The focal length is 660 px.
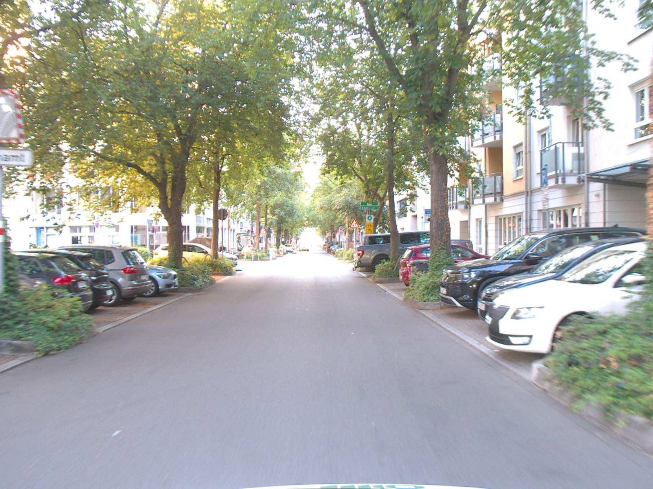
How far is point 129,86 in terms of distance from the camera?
1818 cm

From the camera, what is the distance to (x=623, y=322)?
22.8 feet

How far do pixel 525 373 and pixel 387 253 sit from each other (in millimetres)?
23574

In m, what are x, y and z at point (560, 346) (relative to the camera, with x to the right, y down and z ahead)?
(2.68, 1.12, 7.49)

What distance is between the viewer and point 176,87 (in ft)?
62.6

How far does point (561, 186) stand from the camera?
23127mm

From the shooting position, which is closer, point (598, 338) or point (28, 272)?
point (598, 338)

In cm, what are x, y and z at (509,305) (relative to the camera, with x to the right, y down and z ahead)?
(248, 79, 889)

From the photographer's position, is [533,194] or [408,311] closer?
[408,311]

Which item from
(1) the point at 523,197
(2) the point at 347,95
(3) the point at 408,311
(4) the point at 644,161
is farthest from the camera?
(1) the point at 523,197

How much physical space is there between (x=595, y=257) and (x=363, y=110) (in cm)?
2102

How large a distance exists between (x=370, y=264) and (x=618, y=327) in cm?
2470

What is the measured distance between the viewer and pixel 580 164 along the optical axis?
71.3 feet

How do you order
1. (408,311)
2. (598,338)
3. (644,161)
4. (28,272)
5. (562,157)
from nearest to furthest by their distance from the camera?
1. (598,338)
2. (28,272)
3. (408,311)
4. (644,161)
5. (562,157)

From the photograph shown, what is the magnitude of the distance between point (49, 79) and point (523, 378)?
492 inches

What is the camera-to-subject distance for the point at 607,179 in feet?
65.4

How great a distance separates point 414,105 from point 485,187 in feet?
59.6

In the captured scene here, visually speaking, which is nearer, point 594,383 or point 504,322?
point 594,383

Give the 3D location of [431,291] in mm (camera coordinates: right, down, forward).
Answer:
(2567, 1085, 16060)

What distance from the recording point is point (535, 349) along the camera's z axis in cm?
841

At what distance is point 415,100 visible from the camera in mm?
15797

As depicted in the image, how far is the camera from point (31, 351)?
9.58 meters

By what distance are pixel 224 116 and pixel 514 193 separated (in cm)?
1458
